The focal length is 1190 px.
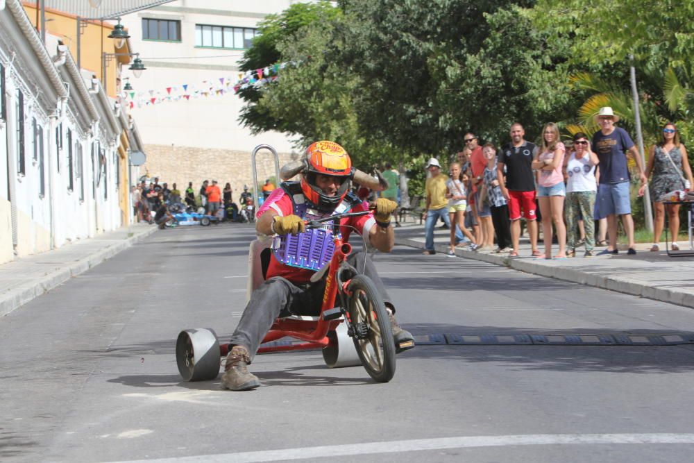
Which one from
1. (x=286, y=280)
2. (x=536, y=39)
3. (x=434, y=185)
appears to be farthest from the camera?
(x=536, y=39)

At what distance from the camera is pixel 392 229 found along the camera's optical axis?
7.59 m

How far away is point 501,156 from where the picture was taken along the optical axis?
57.2 feet

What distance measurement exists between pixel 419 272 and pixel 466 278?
1394 millimetres

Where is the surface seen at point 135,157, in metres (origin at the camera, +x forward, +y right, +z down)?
(49.81, -8.82, -3.10)

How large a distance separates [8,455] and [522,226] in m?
20.7

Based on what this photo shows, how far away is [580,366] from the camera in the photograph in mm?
7504

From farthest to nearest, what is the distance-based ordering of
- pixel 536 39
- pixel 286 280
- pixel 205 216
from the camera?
pixel 205 216 → pixel 536 39 → pixel 286 280

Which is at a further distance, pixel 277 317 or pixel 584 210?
pixel 584 210

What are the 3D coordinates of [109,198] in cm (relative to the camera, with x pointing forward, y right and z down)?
(4356, -868, -122)

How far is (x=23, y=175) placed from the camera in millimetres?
22766

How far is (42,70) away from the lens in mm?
25312

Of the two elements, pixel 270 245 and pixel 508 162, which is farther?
pixel 508 162

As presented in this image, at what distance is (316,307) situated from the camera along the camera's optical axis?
24.1ft

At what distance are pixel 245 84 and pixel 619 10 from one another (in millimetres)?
44332

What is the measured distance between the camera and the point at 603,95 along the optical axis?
22781mm

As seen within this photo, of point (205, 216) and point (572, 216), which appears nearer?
point (572, 216)

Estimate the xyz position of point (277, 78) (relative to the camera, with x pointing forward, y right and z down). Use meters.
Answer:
(55.09, -3.22, -7.08)

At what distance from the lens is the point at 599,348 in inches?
330

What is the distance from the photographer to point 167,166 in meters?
79.9

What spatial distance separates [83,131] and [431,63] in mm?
14260

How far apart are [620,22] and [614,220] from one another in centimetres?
273

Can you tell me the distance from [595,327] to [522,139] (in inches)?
321
